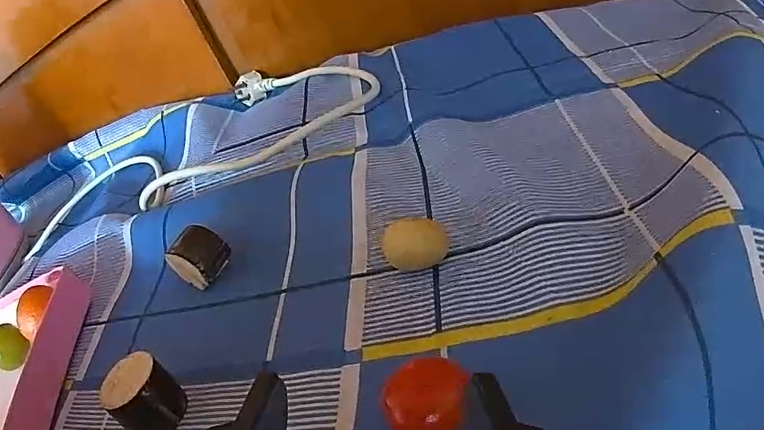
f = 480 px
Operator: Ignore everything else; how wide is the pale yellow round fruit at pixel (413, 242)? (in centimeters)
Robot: approximately 3.0cm
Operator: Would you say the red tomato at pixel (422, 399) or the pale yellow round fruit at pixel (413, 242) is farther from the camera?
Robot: the pale yellow round fruit
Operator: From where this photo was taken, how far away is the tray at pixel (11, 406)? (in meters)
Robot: approximately 0.188m
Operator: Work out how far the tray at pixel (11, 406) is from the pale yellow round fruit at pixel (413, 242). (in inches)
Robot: approximately 8.7in
